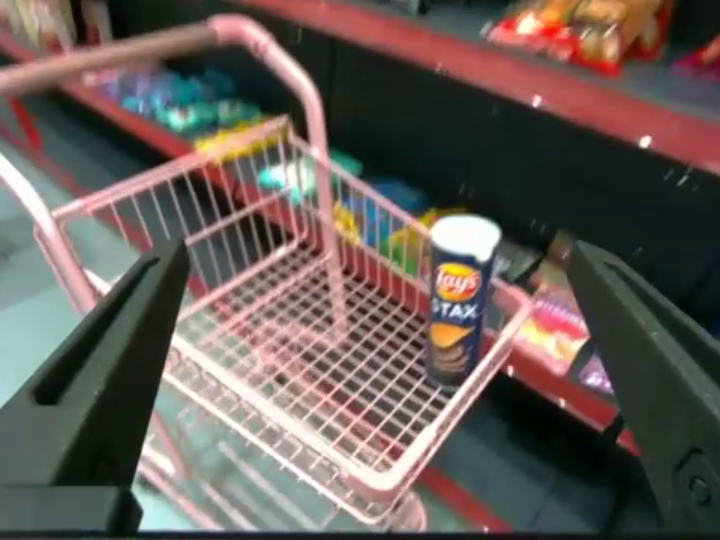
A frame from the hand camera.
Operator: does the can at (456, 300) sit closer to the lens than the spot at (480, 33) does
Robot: yes
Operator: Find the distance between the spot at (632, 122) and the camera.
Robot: Somewhere near 53.6 cm.
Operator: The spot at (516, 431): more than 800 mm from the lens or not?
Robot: yes
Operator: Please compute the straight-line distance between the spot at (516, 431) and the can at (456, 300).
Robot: It's about 72.6 cm.
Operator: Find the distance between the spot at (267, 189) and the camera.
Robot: Maybe 104.5 cm.
